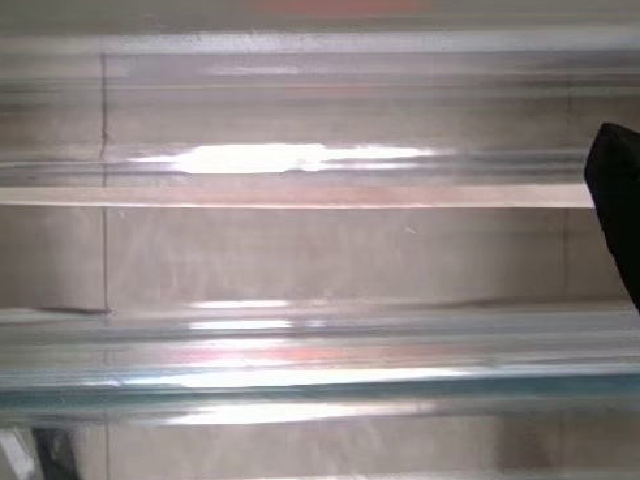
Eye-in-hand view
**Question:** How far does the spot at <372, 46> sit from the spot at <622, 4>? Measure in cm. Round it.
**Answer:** 9 cm

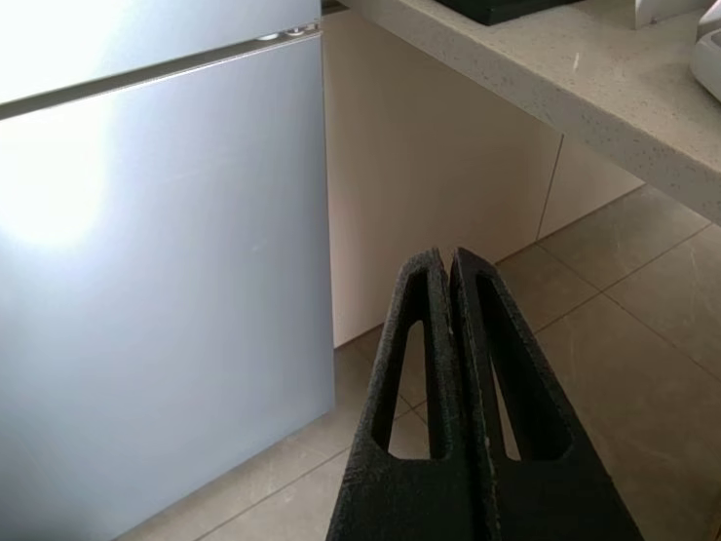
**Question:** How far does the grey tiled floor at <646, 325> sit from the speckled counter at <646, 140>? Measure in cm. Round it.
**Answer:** 105 cm

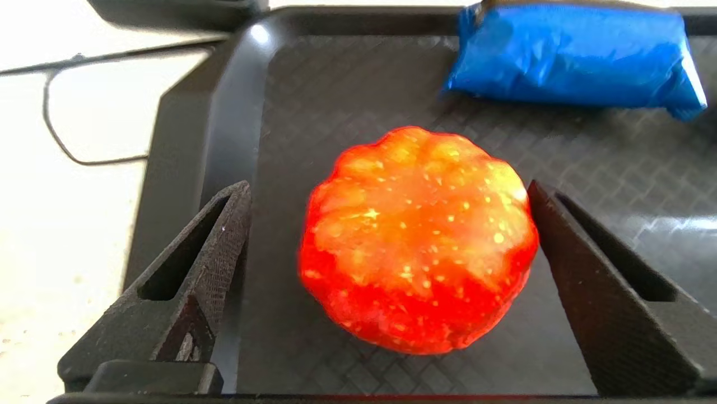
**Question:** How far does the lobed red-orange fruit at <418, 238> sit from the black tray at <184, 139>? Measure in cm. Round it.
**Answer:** 12 cm

